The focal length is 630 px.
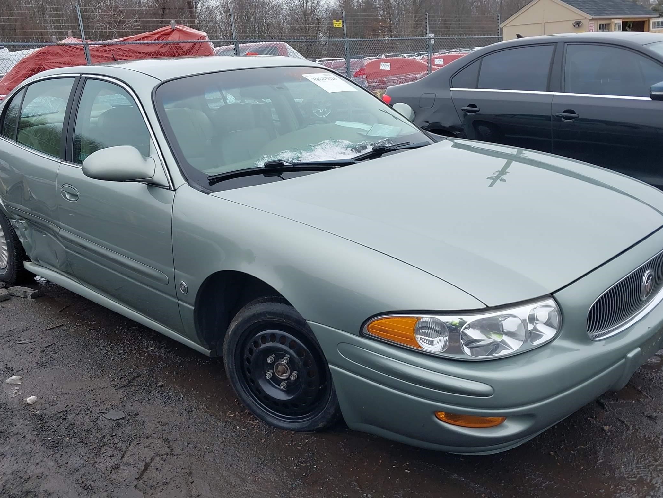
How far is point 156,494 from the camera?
2.45 m

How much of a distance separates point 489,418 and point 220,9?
17.4m

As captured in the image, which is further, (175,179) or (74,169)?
(74,169)

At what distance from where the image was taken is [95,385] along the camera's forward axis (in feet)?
10.8

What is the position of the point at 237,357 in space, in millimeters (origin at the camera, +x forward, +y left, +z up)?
(2821, 423, -486)

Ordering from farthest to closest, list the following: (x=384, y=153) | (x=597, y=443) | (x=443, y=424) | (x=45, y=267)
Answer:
(x=45, y=267) > (x=384, y=153) > (x=597, y=443) > (x=443, y=424)

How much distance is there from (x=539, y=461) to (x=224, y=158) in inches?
74.8

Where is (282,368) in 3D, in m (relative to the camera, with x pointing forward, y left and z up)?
(2.66, 0.21, -0.50)

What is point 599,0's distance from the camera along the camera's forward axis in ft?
85.3

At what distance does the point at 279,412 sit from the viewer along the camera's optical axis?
2.78m

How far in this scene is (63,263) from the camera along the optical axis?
3.74 m

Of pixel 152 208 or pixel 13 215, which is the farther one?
pixel 13 215

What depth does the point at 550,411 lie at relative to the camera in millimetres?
2130

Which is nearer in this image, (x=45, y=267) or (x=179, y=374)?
(x=179, y=374)

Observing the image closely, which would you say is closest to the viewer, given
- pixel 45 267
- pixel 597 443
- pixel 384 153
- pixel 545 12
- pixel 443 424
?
pixel 443 424

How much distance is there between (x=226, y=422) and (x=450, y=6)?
128ft

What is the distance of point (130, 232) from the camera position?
10.0 feet

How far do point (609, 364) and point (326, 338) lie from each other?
1007 millimetres

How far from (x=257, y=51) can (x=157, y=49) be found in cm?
219

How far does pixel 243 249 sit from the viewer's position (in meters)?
2.57

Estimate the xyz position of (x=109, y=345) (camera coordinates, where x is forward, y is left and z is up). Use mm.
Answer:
(3768, 1335, -576)

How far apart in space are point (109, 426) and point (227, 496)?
32.1 inches

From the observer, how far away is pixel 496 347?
2.08m
